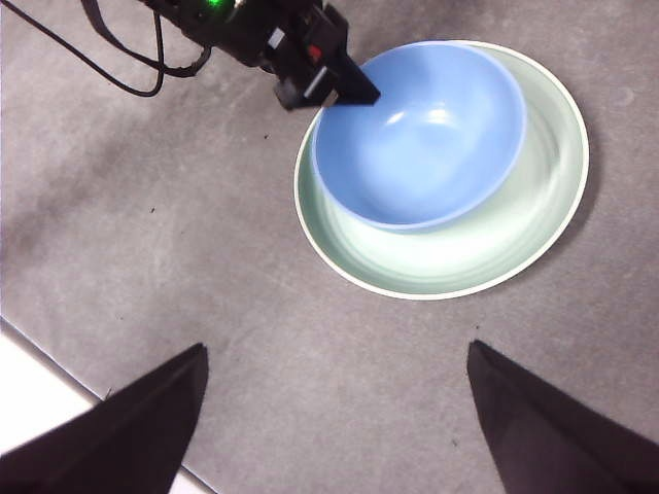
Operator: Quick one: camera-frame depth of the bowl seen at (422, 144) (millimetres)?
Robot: 357
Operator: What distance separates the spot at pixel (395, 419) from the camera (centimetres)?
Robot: 29.8
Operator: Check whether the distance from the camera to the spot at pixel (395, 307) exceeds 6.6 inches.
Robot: Yep.
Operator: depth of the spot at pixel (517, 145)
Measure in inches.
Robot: 11.3
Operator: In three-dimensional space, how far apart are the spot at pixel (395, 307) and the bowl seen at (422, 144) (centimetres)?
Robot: 12.8
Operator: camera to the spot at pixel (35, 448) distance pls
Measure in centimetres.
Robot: 7.5
